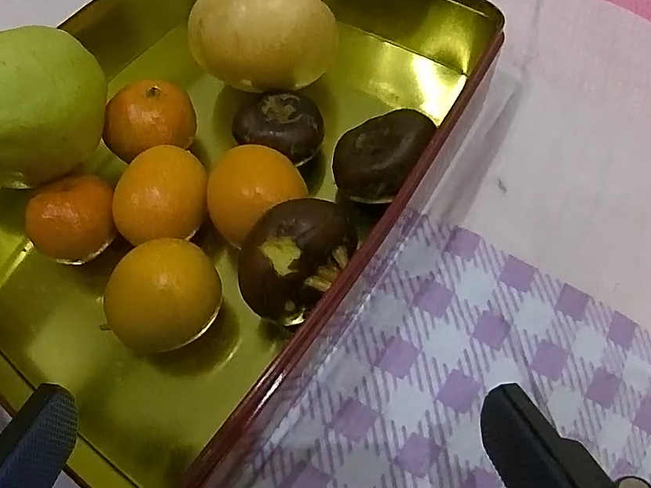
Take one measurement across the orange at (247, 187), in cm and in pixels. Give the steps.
Real span ≈ 3.4 cm
Edges: (210, 216), (287, 158)
Span in the image = sqrt((287 - 210)^2 + (216 - 158)^2) = 96 px
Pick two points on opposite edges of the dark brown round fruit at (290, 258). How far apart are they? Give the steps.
Real span ≈ 4.1 cm
Edges: (252, 309), (333, 202)
Span in the image = sqrt((333 - 252)^2 + (309 - 202)^2) = 134 px
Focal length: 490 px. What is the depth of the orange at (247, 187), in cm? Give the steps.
Distance = focal length * real span / span in the image = 490 * 3.4 / 96 = 17.4 cm
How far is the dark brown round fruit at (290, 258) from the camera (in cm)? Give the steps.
Distance = focal length * real span / span in the image = 490 * 4.1 / 134 = 15.0 cm
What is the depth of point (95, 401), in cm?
16.3
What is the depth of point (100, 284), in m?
0.185
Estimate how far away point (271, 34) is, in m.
0.178
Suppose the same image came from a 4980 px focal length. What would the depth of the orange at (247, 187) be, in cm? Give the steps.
Distance = focal length * real span / span in the image = 4980 * 3.4 / 96 = 176.4 cm
